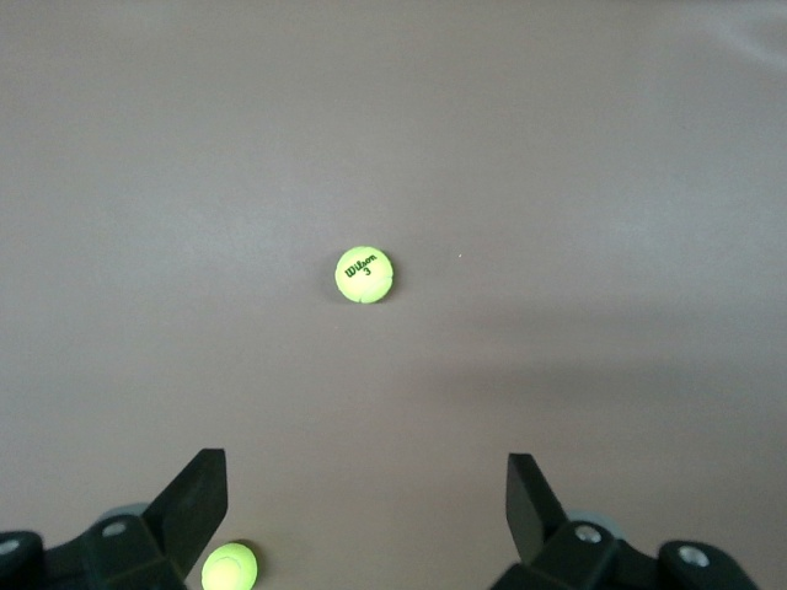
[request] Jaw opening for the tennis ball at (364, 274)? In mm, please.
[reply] 68
